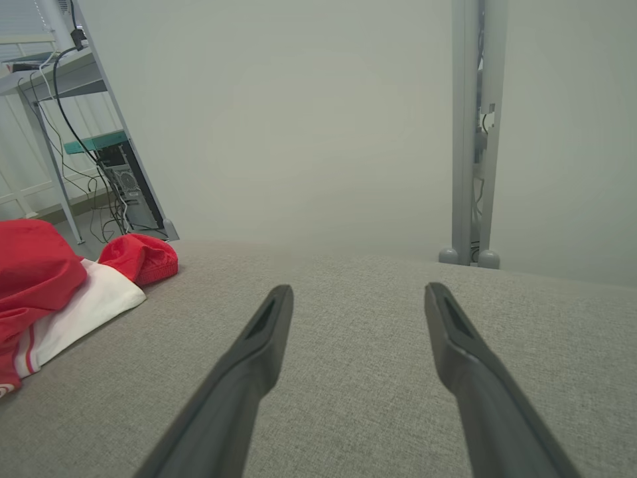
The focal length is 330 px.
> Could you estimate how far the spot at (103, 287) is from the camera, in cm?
Approximately 38.7 centimeters
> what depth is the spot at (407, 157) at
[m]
Approximately 0.614 meters
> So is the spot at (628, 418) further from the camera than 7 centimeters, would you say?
Yes
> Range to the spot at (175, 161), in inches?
Approximately 40.3 inches
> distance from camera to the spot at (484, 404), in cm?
Approximately 6.1 centimeters
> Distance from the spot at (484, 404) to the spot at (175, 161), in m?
Approximately 1.092 meters
